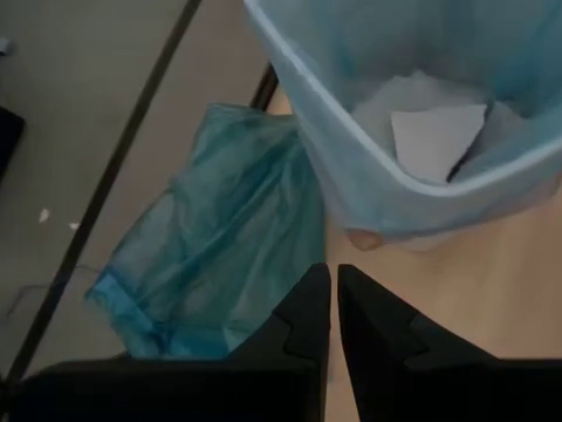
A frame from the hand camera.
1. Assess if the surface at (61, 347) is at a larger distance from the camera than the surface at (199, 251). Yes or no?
Yes.
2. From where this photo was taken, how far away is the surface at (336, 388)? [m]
0.43m.
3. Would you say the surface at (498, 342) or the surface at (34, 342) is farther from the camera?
The surface at (34, 342).
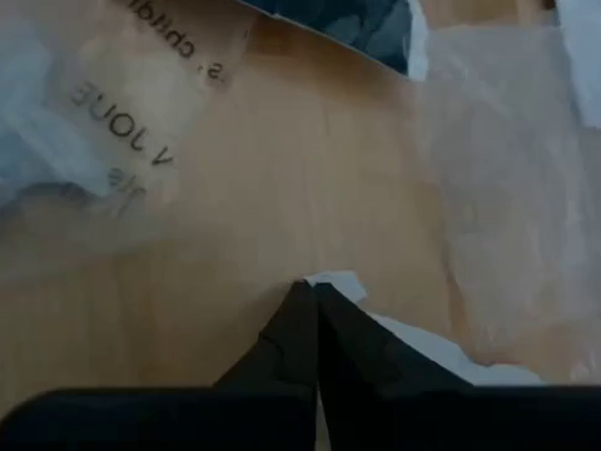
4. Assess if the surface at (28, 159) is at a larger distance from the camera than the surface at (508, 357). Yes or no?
No.
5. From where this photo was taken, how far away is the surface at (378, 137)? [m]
0.12m.
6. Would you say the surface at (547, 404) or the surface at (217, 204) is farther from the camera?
The surface at (217, 204).
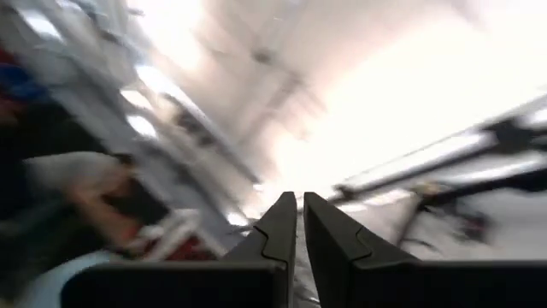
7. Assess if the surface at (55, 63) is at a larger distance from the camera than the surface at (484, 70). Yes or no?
Yes.
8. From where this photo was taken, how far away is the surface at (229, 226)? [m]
4.91m.
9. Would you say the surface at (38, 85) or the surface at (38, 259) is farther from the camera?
The surface at (38, 85).
